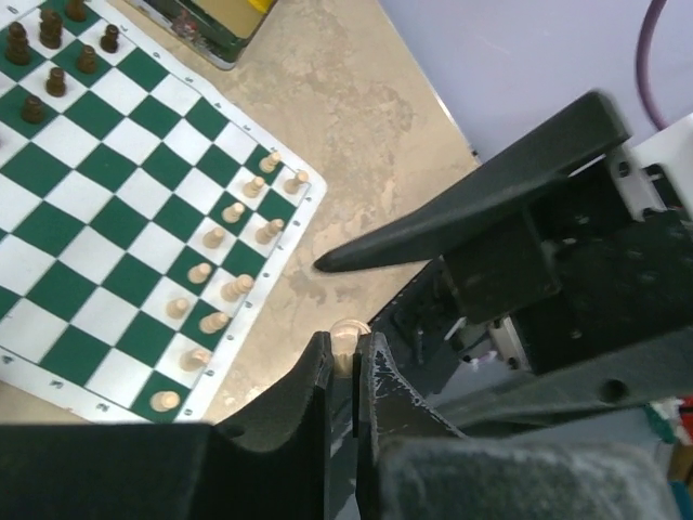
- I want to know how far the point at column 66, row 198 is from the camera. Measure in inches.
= 15.9
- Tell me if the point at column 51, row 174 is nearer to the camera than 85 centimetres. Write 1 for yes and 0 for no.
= 1
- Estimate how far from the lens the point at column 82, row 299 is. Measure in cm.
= 39.0
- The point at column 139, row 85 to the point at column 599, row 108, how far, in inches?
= 17.3
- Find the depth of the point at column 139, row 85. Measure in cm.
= 46.8
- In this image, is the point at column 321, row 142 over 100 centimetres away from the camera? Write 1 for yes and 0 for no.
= 0
